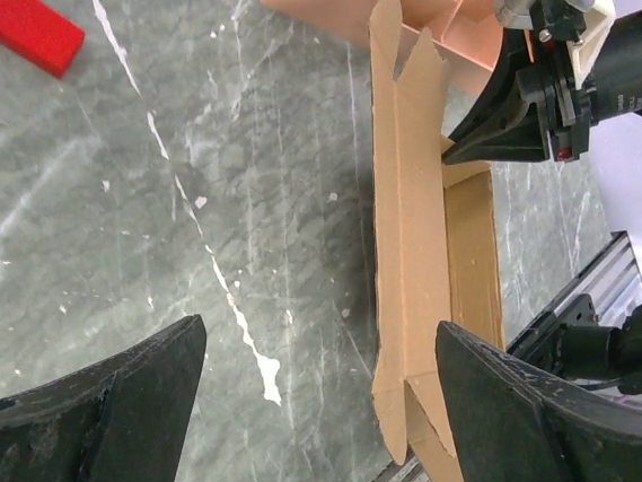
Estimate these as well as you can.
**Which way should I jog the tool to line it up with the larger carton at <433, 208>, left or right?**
Right, that's it.

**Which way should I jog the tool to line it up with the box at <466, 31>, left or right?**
Right, that's it.

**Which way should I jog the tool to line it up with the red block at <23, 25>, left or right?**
Left, that's it.

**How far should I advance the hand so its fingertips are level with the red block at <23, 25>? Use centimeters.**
About 16.6 cm, forward only.

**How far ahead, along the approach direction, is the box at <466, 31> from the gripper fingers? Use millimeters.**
Approx. 400 mm.

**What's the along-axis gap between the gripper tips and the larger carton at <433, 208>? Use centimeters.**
The larger carton at <433, 208> is 15.1 cm ahead.

